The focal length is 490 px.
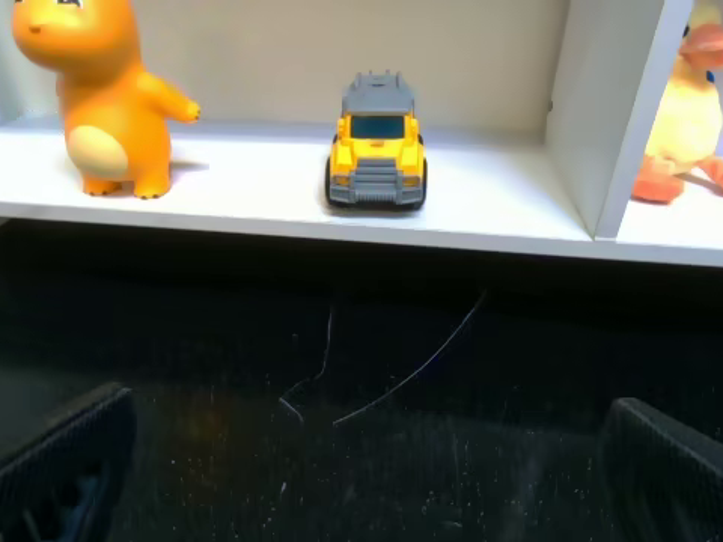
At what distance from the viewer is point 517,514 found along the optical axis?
23.9 cm

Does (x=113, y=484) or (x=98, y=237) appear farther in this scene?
(x=98, y=237)

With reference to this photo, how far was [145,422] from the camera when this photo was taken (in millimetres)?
283

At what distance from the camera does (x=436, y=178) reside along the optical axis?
0.35 metres

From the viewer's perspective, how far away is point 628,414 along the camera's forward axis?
9.3 centimetres

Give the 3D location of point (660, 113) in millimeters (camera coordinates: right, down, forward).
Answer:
(196, -104, 326)

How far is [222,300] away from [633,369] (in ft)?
0.97

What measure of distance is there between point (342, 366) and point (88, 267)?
25.9 cm

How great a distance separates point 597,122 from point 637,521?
265 mm

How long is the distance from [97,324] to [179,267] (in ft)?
0.28

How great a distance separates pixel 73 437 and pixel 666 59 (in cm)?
28.1

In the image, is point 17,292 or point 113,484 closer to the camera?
point 113,484

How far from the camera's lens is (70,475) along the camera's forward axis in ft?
0.25

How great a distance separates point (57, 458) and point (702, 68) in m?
0.39

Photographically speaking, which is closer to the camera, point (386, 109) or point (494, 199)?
point (386, 109)

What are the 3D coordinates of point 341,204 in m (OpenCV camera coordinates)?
(-0.013, -0.042, 0.303)

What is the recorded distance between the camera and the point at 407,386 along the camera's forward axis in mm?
309

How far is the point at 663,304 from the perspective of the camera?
1.244 ft

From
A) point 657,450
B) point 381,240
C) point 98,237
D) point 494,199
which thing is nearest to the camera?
point 657,450

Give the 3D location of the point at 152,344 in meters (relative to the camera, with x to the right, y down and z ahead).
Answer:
(-0.149, 0.052, 0.341)

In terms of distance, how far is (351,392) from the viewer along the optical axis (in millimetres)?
305

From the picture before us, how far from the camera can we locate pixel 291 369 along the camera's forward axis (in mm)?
320

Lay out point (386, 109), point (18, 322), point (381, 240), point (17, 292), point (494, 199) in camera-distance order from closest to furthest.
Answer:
point (386, 109) → point (381, 240) → point (494, 199) → point (18, 322) → point (17, 292)
